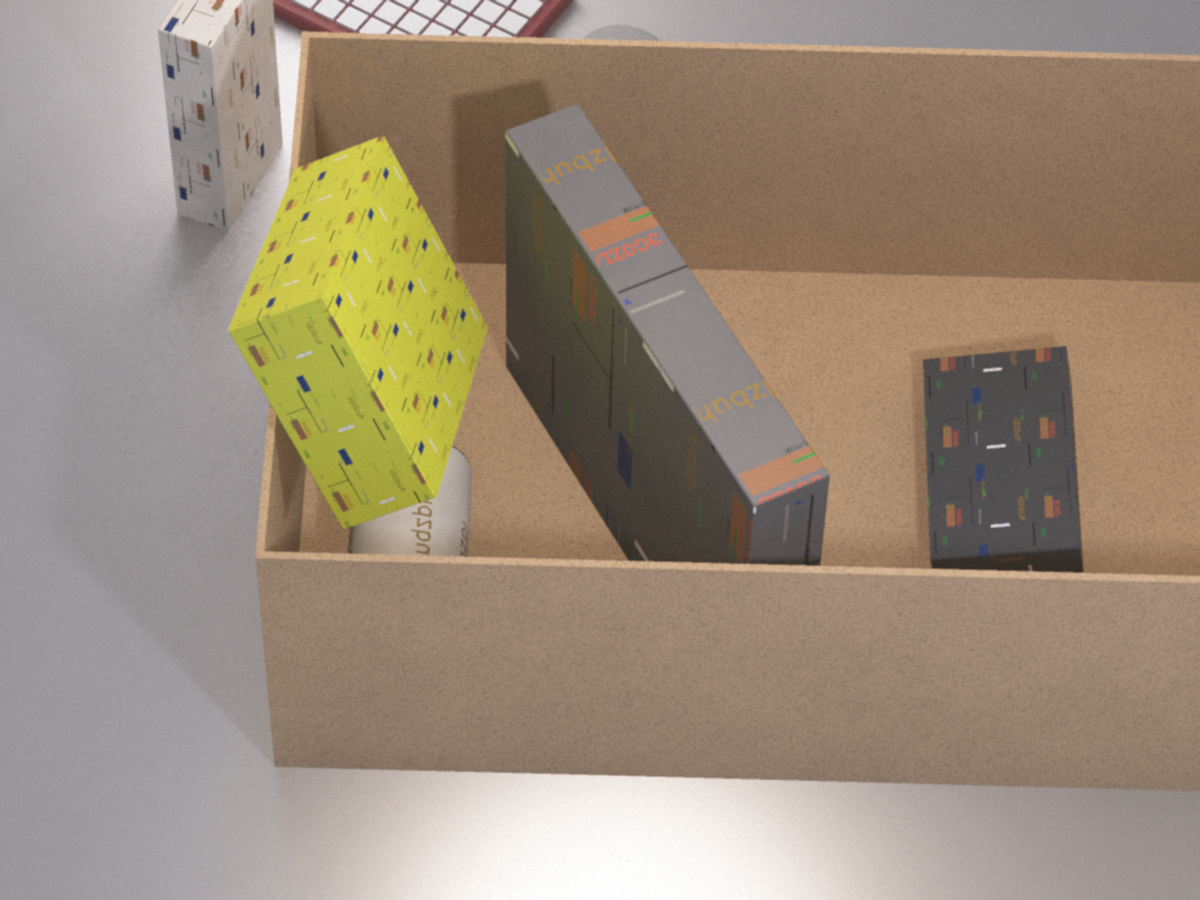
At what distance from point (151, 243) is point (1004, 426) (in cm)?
58.5

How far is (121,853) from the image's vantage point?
7.727 feet

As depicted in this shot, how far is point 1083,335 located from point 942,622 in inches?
15.95

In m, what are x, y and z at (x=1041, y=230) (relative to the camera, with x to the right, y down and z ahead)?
(0.289, -0.144, 2.588)

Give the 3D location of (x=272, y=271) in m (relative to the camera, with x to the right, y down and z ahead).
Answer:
(-0.188, -0.102, 2.264)

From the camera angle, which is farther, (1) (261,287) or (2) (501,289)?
(2) (501,289)

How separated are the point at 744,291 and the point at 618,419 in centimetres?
25.3

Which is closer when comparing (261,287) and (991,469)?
(261,287)

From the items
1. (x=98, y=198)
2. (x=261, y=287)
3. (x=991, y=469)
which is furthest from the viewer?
(x=98, y=198)

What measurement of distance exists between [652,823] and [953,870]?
0.18 meters

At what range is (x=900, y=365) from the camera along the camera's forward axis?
2582 millimetres

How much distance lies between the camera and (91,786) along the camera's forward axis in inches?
93.81

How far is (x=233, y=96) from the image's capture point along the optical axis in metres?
2.56

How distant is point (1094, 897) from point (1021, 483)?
0.27 meters

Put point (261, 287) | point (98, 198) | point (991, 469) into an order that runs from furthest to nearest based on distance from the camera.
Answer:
point (98, 198)
point (991, 469)
point (261, 287)

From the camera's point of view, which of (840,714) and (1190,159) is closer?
(840,714)

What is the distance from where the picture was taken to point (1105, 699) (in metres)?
2.31

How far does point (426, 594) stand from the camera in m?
2.24

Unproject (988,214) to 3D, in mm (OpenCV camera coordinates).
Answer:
(253, -154, 2576)

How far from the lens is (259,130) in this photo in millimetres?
2635

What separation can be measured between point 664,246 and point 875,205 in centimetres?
27.8

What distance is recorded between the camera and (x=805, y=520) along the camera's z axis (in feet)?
7.42

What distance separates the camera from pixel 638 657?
2.29 m
